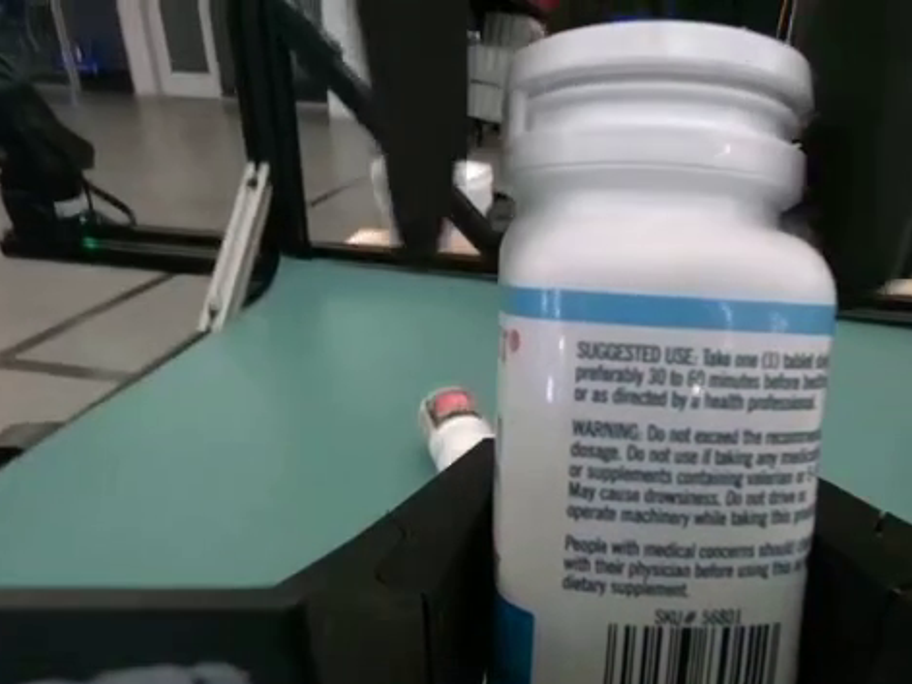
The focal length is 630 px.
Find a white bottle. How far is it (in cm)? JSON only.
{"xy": [670, 301], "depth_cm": 6.1}
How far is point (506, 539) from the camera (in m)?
0.071
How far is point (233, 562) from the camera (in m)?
0.275
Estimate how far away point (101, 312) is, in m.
2.388
